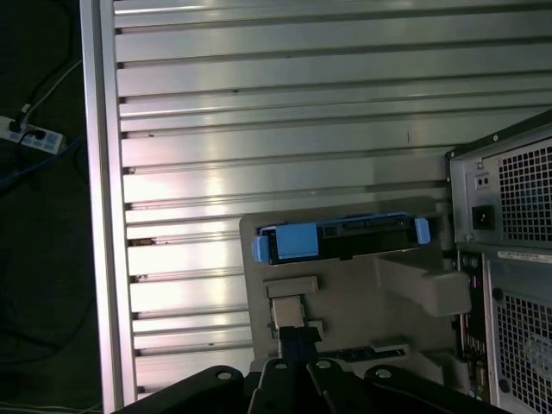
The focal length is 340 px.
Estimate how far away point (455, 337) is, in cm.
37.2
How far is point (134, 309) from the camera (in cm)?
37.2
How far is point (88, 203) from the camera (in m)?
1.19
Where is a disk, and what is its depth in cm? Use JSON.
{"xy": [341, 241], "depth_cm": 22.4}
